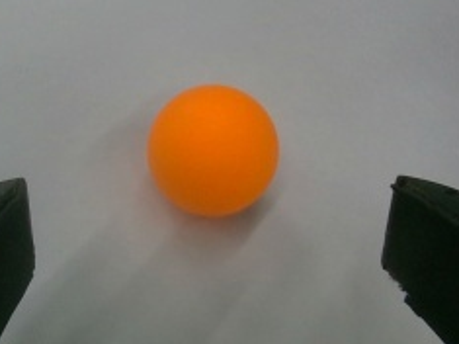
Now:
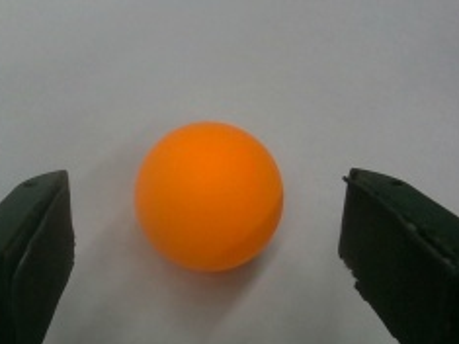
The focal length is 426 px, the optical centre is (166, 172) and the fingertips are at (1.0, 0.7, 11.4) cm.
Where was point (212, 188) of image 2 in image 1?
[216, 141]
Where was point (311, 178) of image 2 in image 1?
[305, 147]
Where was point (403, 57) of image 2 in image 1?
[392, 43]
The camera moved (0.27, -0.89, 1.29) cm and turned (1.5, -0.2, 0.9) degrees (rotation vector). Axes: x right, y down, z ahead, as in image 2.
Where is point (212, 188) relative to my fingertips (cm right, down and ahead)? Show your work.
Same point in image 1: (216, 141)
Lens distortion: small
With the camera's turn undone = (216, 141) rotated by (-1.5, 0.2, -0.9) degrees = (217, 151)
Disparity in y = 151 - 188 = -37 px
Pixels from centre = 151 - 172 = -21 px
Depth = (focal length * move down - pixels from centre * move ahead) / disparity = (426 * (-0.89) - (-21) * 1.29) / (-37) = (-379.14 - (-27.09)) / (-37) = -352.05 / (-37) = 9.5 cm
Right of the camera = (x - centre x) * depth / focal length = (212 - 166) * 9.5 / 426 = 1.0 cm
Down from the camera = (y - centre y) * depth / focal length = (188 - 172) * 9.5 / 426 = 0.4 cm
Offset = (right, down, depth) - fingertips = (1.0, 0.4, 9.5) - (1.0, 0.7, 11.4) = (0.0, -0.3, -1.9) cm
Between the fingers? yes
